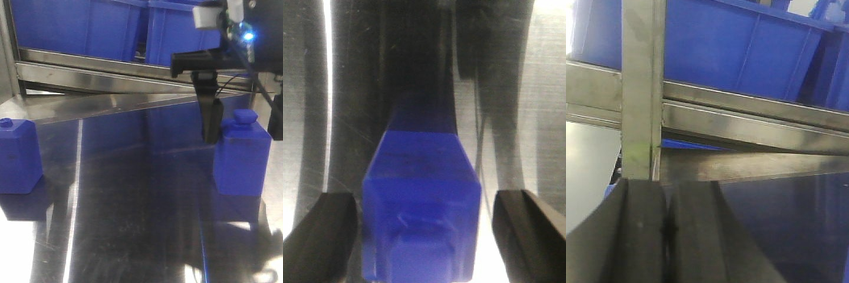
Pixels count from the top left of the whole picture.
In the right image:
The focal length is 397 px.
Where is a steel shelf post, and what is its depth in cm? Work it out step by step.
Position in the image: (644, 58)
Edge pixels: (623, 58), (663, 58)
Size in pixels = 663 - 623 = 40 px
True size ≈ 6.1 cm
Depth = focal length × true size / size in pixels = 397 × 6.1 / 40 = 60.5 cm
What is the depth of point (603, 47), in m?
0.675
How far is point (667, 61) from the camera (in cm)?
73.4
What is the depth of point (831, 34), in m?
0.724
